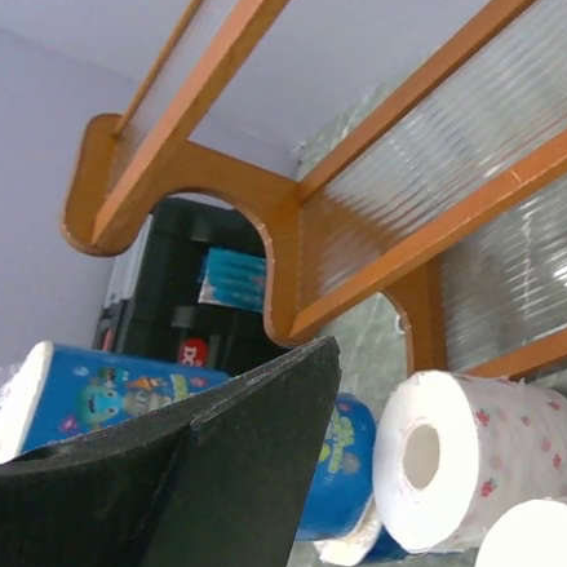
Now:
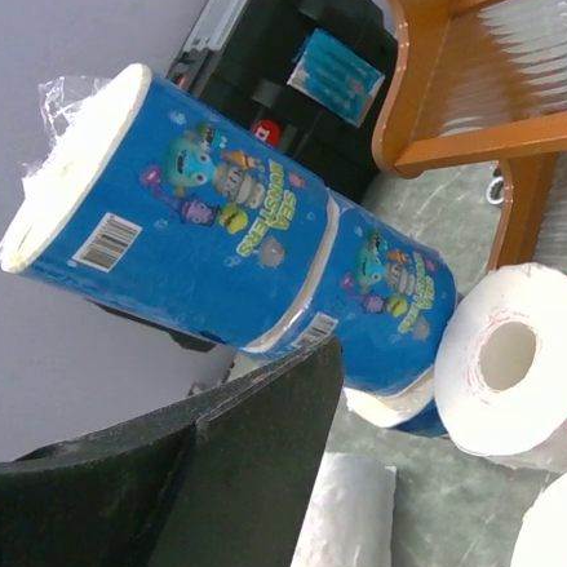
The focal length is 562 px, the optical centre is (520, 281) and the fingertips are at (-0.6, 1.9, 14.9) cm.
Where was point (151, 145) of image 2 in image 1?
[63, 400]
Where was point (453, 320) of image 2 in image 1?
[377, 445]
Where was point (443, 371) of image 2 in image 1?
[380, 490]
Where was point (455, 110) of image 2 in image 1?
[328, 271]
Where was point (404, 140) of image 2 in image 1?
[291, 314]
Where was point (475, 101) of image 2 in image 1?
[344, 256]
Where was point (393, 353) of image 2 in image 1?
[333, 492]
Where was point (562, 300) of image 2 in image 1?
[446, 393]
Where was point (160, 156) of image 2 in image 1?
[73, 406]
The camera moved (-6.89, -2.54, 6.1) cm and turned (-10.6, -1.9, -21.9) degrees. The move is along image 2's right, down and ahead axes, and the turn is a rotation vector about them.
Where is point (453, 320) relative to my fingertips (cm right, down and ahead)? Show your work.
In image 1: (377, 445)
Lens distortion: small
With the camera's turn undone = (377, 445) rotated by (10.6, 1.9, 21.9) degrees = (370, 280)
Parallax in x = 370 - 453 = -83 px
Pixels from centre = 370 - 520 = -150 px
Depth = (focal length * move right - pixels from centre * move ahead) / parallax = (562 * (-6.89) - (-150) * 6.1) / (-83) = (-3872.18 - (-915)) / (-83) = -2957.18 / (-83) = 35.6 cm
Right of the camera = (x - centre x) * depth / focal length = (453 - 520) * 35.6 / 562 = -4.2 cm
Down from the camera = (y - centre y) * depth / focal length = (320 - 281) * 35.6 / 562 = 2.5 cm
Offset = (right, down, depth) - fingertips = (-4.2, 2.5, 35.6) - (-0.6, 1.9, 14.9) = (-3.6, 0.6, 20.7) cm
Is that point where the fingertips would close? no
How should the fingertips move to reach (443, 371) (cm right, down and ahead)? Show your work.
In image 1: (380, 490)
Lens distortion: small
With the camera's turn undone = (380, 490) rotated by (10.6, 1.9, 21.9) degrees = (359, 320)
Parallax in x = 359 - 443 = -84 px
Pixels from centre = 359 - 520 = -161 px
Depth = (focal length * move right - pixels from centre * move ahead) / parallax = (562 * (-6.89) - (-161) * 6.1) / (-84) = (-3872.18 - (-982.1)) / (-84) = -2890.08 / (-84) = 34.4 cm
Right of the camera = (x - centre x) * depth / focal length = (443 - 520) * 34.4 / 562 = -4.7 cm
Down from the camera = (y - centre y) * depth / focal length = (371 - 281) * 34.4 / 562 = 5.5 cm
Offset = (right, down, depth) - fingertips = (-4.7, 5.5, 34.4) - (-0.6, 1.9, 14.9) = (-4.1, 3.6, 19.5) cm
Is that point where the fingertips would close? no
